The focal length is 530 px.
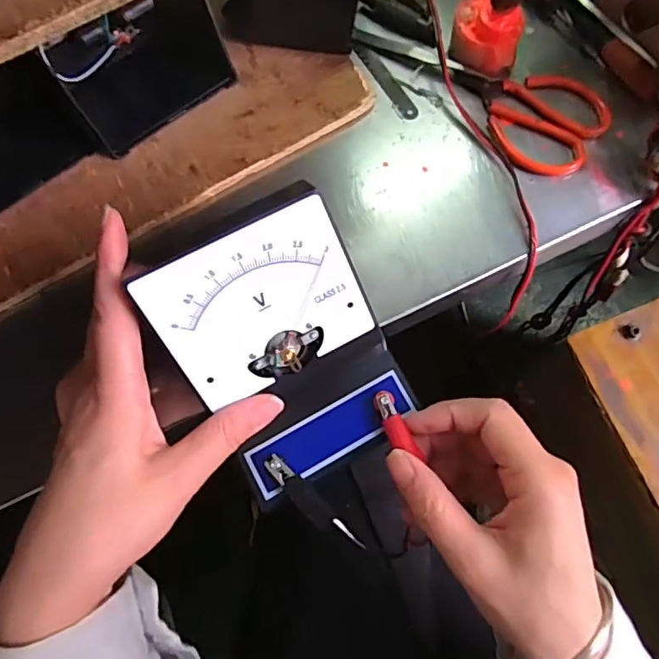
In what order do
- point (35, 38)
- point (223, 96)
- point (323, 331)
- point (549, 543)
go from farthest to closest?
1. point (223, 96)
2. point (323, 331)
3. point (549, 543)
4. point (35, 38)

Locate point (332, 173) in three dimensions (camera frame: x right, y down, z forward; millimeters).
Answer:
(3, -103, 344)

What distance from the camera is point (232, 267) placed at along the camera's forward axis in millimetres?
244

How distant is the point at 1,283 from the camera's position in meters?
0.34

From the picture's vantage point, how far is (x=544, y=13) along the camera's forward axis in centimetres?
37.7

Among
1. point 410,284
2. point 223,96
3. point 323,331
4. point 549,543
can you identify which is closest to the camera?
point 549,543

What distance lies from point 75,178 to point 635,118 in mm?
382

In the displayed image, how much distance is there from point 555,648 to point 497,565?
40 mm

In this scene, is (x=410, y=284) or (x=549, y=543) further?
(x=410, y=284)

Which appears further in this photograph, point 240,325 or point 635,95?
point 635,95

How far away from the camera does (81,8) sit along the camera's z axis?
0.683ft

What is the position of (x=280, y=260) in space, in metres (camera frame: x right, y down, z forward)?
(-0.022, -0.033, 0.249)

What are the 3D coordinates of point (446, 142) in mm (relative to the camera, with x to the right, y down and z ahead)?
(80, -127, 347)

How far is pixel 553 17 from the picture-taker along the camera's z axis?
37.5cm

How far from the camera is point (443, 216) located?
1.084 feet

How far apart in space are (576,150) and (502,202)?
6.7 centimetres

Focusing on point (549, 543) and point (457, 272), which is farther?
point (457, 272)

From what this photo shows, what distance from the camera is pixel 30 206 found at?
349 mm

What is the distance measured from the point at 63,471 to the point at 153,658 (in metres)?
0.12

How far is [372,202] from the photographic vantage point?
337 mm

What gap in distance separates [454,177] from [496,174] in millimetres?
27

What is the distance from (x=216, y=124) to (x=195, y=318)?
172mm

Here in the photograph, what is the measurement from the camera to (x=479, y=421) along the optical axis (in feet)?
0.84
